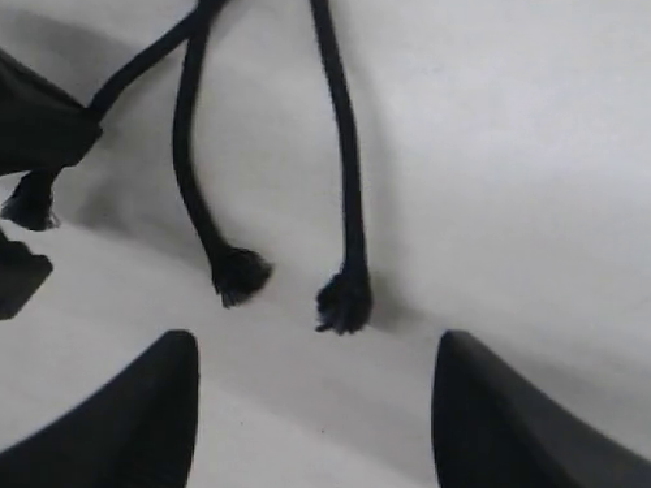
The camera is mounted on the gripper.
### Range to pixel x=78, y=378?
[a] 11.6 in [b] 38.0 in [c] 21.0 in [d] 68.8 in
a

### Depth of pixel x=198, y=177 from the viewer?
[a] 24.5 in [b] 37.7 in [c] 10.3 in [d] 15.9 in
c

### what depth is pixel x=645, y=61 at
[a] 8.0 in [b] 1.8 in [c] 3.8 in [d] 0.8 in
a

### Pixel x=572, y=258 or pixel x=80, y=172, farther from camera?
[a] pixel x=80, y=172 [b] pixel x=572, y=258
a

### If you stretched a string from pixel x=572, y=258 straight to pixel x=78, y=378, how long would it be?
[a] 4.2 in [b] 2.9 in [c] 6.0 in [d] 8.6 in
d

